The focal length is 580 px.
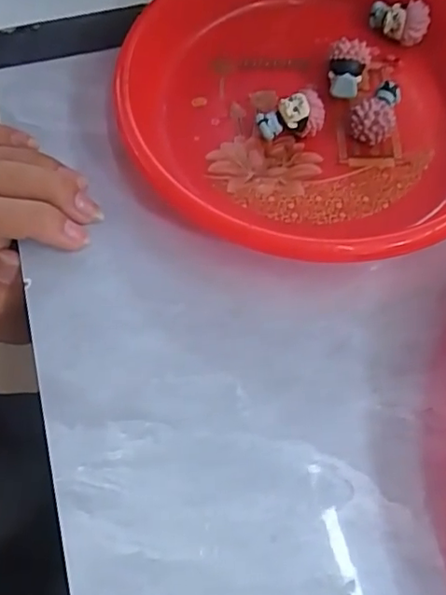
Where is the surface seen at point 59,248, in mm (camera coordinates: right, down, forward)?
(-69, -21, 246)

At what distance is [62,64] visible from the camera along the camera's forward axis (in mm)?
299

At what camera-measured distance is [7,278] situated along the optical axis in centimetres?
25.0

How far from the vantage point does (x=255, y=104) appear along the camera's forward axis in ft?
0.913

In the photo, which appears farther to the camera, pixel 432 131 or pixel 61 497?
pixel 432 131

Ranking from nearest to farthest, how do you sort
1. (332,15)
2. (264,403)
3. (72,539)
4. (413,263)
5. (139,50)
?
(72,539)
(264,403)
(413,263)
(139,50)
(332,15)

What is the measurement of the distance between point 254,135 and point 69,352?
130mm

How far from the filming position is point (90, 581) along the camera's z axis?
0.629 ft

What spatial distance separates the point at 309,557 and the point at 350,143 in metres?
0.181

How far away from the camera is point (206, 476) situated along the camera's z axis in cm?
20.6

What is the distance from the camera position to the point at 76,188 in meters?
0.251

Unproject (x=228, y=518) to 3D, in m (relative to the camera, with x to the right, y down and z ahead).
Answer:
(0.002, 0.077, 0.200)

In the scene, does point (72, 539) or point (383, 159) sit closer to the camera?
point (72, 539)

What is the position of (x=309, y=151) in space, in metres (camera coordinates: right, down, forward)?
(0.040, -0.067, 0.268)

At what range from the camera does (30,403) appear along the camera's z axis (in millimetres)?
431

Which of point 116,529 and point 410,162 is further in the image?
point 410,162

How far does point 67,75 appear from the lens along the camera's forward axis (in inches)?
11.67

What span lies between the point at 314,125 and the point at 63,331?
0.463 feet

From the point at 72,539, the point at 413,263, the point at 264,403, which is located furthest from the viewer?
the point at 413,263

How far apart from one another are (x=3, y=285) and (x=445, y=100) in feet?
0.753

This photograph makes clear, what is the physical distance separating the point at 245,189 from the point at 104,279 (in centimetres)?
7.4

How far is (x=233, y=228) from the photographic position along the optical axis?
22.6 cm

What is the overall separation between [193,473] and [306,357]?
0.062m
